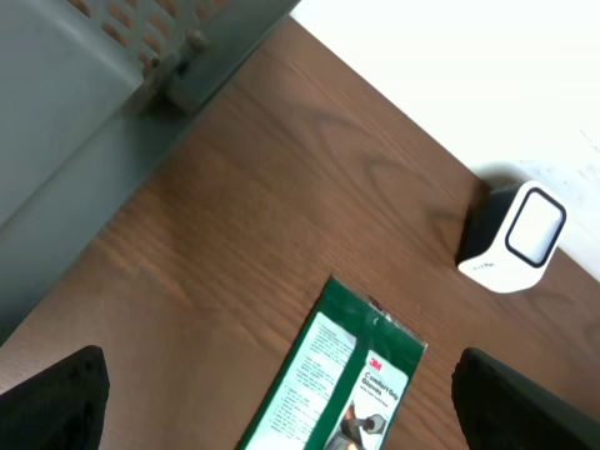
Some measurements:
Checking: how far is the point at (103, 80) from my camera right now?
A) 36.2 centimetres
B) 59.8 centimetres
=> A
Is it the point at (158, 96) or the point at (8, 185) that's farther from the camera?
A) the point at (158, 96)
B) the point at (8, 185)
=> B
I'd like the distance from the camera to the point at (328, 394).
A) 8.7 centimetres
B) 39.7 centimetres
C) 24.0 centimetres
D) 14.5 centimetres
=> B
Measured from the camera, is the point at (268, 394) farther than the point at (39, 179)?
A) No
B) Yes
=> B
Estimate the distance from the camera to the point at (51, 26).
A) 20.2 centimetres
B) 35.1 centimetres
C) 6.7 centimetres
D) 11.7 centimetres
=> B
